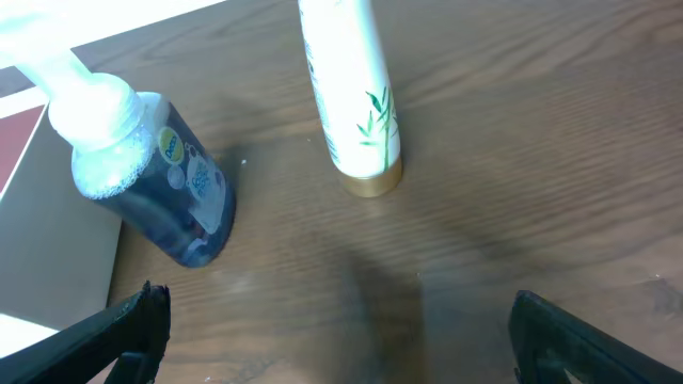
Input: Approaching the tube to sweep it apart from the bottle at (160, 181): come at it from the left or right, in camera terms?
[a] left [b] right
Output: [a]
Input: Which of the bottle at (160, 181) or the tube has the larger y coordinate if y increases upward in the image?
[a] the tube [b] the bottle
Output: [a]
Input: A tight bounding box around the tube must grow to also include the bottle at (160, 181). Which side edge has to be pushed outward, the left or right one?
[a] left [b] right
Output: [a]
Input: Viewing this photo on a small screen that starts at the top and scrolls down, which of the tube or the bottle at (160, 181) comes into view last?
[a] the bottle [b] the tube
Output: [a]
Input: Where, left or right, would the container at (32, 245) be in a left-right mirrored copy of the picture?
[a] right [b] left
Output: [a]
